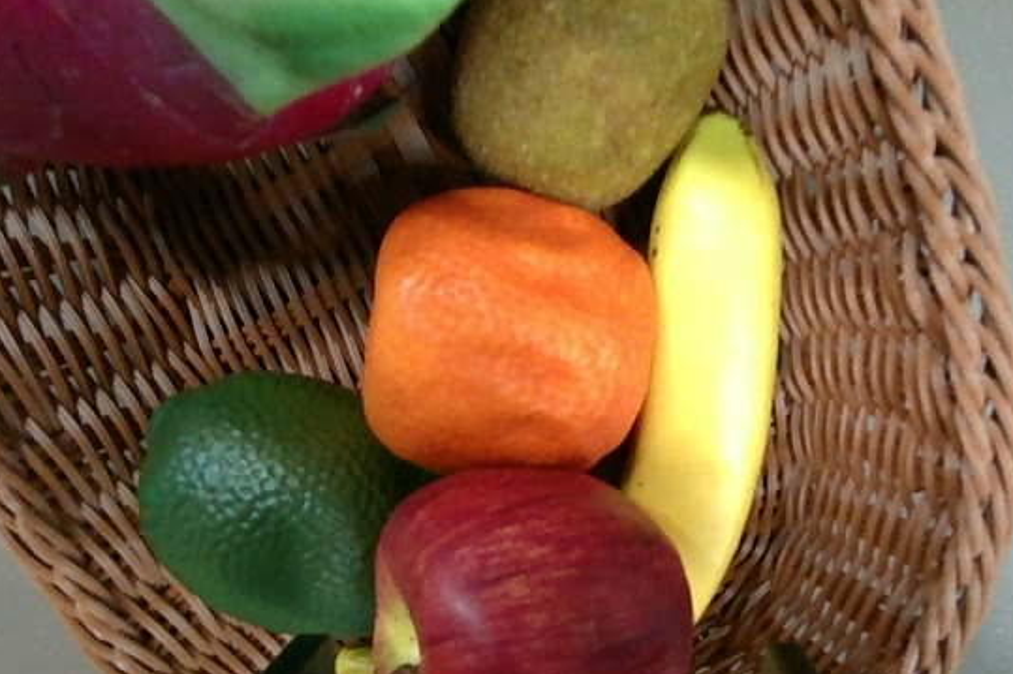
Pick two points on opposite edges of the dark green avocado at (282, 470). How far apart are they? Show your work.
True size ≈ 6.2 cm
Opposite edges: (226, 615), (318, 379)
Apparent size = sqrt((318 - 226)^2 + (615 - 379)^2) = 253 px
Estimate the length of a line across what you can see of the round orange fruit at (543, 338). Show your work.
True size ≈ 6.1 cm
Opposite edges: (371, 317), (654, 352)
Apparent size = sqrt((654 - 371)^2 + (352 - 317)^2) = 285 px
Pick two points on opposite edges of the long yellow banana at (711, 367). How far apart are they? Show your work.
True size ≈ 3.0 cm
Opposite edges: (655, 361), (775, 374)
Apparent size = sqrt((775 - 655)^2 + (374 - 361)^2) = 121 px
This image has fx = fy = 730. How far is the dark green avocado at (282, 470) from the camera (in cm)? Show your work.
Distance = focal length * true size / apparent size = 730 * 6.2 / 253 = 17.9 cm
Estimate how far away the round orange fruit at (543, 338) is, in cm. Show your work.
Distance = focal length * true size / apparent size = 730 * 6.1 / 285 = 15.6 cm
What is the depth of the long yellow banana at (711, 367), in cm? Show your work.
Distance = focal length * true size / apparent size = 730 * 3.0 / 121 = 18.1 cm
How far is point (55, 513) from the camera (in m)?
0.188
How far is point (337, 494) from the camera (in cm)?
16.8
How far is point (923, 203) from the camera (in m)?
0.150
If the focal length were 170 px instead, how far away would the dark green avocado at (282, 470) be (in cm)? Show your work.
Distance = focal length * true size / apparent size = 170 * 6.2 / 253 = 4.2 cm
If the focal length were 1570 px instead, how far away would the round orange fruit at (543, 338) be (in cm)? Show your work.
Distance = focal length * true size / apparent size = 1570 * 6.1 / 285 = 33.6 cm
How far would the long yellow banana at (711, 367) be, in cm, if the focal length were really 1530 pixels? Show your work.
Distance = focal length * true size / apparent size = 1530 * 3.0 / 121 = 37.9 cm
